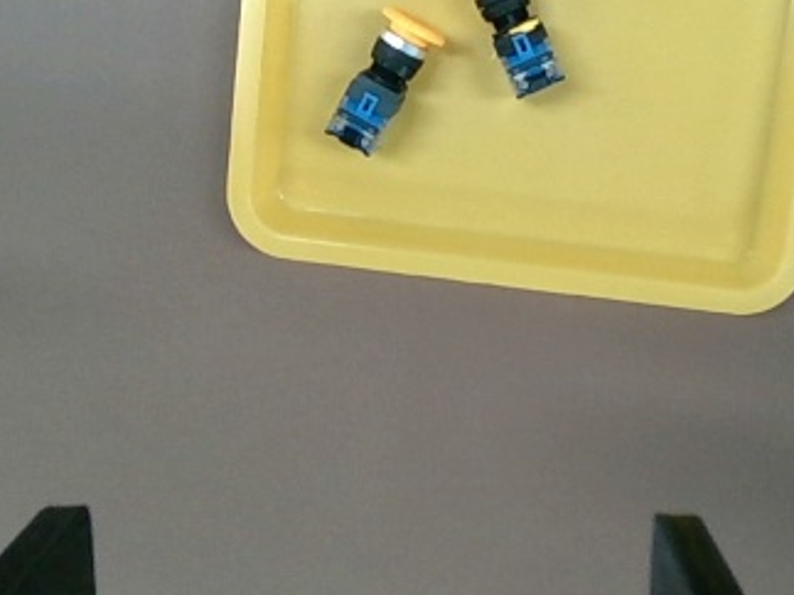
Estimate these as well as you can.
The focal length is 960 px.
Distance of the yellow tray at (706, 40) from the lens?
about 54.8cm

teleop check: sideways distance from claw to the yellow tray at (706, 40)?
right by 16.6cm

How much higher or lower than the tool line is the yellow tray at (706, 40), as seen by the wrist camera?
up by 9.9cm

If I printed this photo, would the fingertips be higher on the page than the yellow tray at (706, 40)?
no

